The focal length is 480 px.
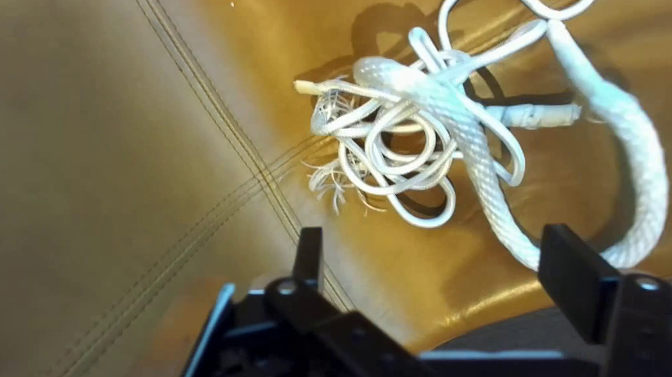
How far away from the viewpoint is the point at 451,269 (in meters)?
0.392

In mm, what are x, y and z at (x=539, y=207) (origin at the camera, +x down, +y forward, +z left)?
(14, 358, -154)

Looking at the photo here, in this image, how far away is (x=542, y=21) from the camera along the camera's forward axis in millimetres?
317

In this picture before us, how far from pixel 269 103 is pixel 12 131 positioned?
167 mm

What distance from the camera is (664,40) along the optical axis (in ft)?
1.001

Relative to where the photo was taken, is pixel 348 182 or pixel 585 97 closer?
pixel 585 97

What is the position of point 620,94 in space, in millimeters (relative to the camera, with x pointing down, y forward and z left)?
(-64, 317, -191)

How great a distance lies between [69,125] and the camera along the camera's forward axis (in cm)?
27.3

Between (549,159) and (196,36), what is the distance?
0.268m

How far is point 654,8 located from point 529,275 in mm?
206

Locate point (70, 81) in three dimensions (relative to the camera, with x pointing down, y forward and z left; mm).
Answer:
(-61, 280, 151)

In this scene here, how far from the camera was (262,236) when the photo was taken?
0.364m

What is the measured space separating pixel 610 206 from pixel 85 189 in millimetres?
350

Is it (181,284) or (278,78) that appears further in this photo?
(278,78)

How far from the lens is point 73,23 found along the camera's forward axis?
28.8 cm

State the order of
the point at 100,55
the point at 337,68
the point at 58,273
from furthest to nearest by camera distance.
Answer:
1. the point at 337,68
2. the point at 100,55
3. the point at 58,273

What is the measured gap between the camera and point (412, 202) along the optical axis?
381 millimetres

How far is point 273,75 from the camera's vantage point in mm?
360

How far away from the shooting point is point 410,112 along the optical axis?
33.5cm

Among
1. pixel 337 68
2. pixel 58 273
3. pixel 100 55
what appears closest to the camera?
pixel 58 273

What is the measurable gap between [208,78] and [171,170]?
0.075m

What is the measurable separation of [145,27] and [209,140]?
0.084 metres
